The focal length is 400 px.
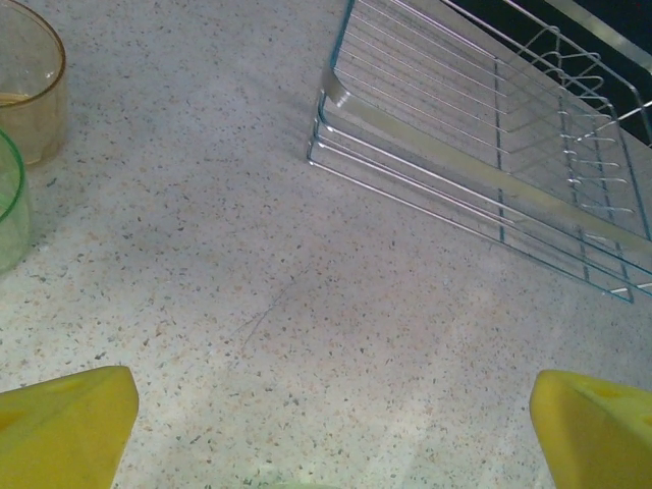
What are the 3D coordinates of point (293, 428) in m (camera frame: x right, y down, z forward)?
(-0.022, 0.128, 0.273)

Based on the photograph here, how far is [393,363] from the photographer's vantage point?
0.33m

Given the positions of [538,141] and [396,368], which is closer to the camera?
[396,368]

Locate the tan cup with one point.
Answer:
(25, 92)

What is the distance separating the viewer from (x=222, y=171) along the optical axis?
31.7cm

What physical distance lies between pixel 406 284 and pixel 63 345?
26.2 cm

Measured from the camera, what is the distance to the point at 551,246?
46.8 centimetres

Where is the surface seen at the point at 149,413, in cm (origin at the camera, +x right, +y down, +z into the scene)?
(-10.8, 10.3, 24.0)

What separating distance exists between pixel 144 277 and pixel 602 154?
0.67 meters

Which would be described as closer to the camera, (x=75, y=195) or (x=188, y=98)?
(x=75, y=195)

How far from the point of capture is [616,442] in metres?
0.07

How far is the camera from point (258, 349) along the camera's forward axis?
11.07 inches

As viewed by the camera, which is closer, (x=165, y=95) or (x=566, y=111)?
(x=165, y=95)

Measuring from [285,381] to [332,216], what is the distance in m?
0.14

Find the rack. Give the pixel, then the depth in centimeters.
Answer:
[489, 153], 48.0 centimeters

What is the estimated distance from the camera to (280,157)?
1.135 ft

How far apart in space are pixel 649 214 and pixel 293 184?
58.8cm

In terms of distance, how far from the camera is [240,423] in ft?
0.85

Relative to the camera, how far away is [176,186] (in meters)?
0.30
